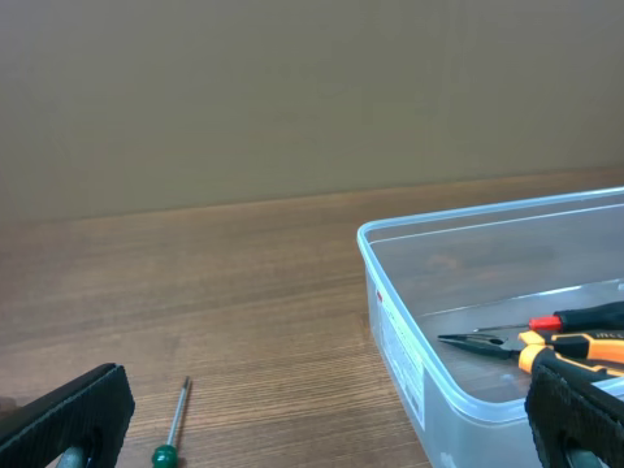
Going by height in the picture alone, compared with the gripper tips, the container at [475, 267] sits higher.
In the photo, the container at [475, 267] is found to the right of the gripper.
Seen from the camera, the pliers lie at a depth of 0.31 m.
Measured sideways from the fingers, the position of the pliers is 0.15 m to the right.
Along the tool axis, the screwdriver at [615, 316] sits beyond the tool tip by 0.21 m.
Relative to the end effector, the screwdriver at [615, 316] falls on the right.
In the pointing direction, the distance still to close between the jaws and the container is 0.25 m.
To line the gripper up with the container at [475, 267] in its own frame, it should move 0.12 m to the right and 0.12 m down.
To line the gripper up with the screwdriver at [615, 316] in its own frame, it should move 0.23 m to the right and 0.14 m down.
